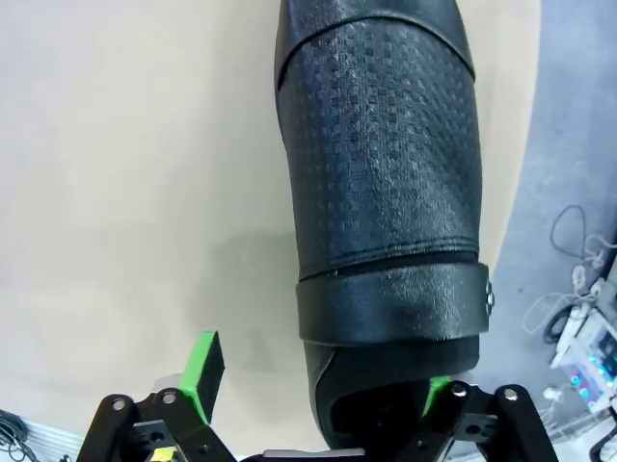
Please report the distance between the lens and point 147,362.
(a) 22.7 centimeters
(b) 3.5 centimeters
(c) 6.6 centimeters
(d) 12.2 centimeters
a
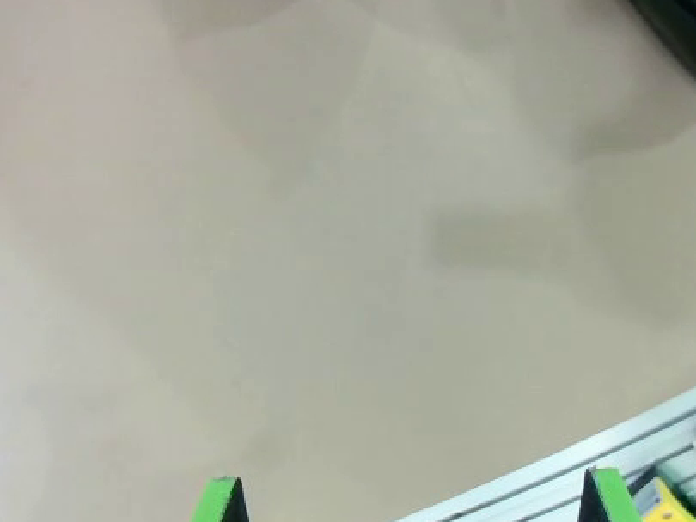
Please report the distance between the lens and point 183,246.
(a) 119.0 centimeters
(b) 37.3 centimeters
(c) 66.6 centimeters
b
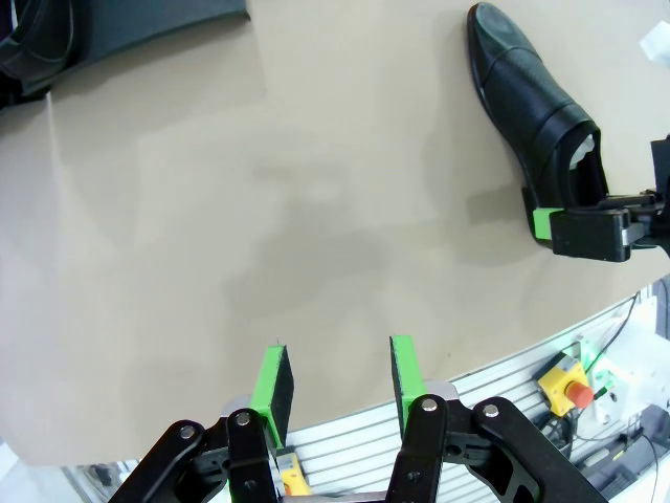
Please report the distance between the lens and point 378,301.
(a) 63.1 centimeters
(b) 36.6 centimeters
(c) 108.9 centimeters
b
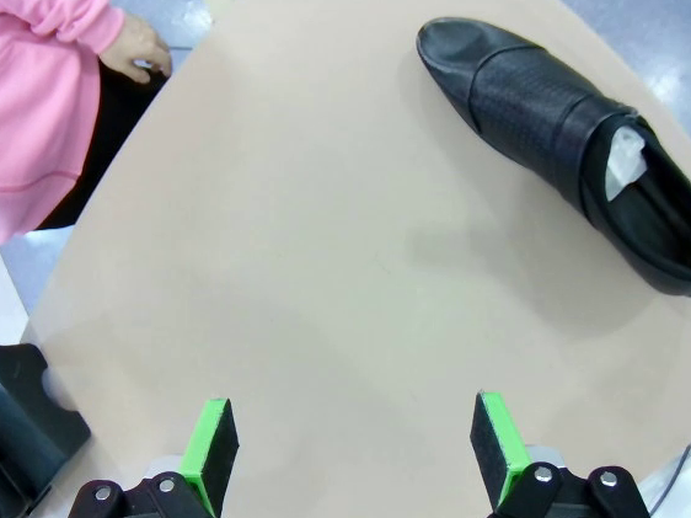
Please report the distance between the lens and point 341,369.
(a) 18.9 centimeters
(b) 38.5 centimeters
b
